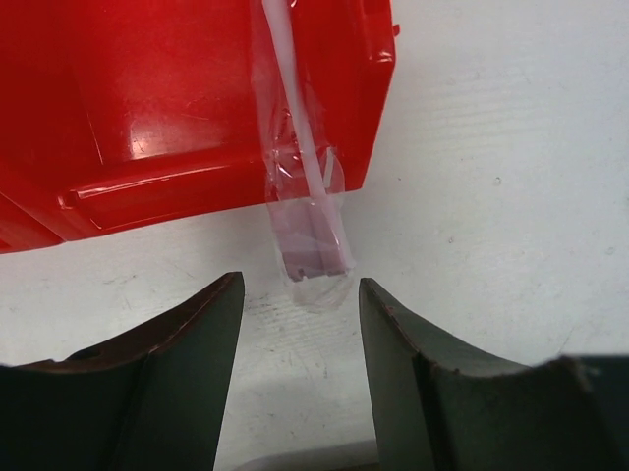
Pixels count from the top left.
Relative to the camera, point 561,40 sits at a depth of 18.8 cm.
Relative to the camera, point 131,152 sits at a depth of 17.1 cm.
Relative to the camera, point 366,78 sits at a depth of 10.9 cm.
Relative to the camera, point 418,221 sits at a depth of 19.9 cm.
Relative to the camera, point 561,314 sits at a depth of 22.4 cm.
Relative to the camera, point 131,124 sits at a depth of 16.8 cm.
